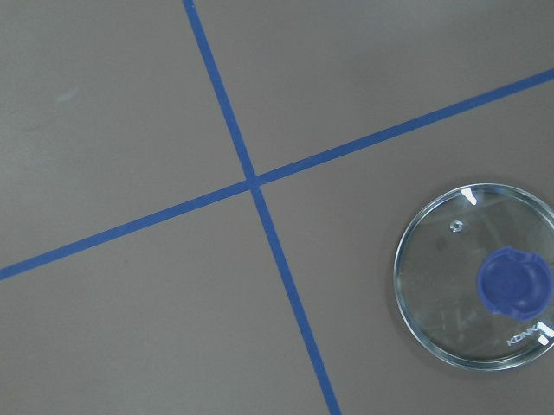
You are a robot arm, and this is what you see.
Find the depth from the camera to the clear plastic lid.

38.2 centimeters

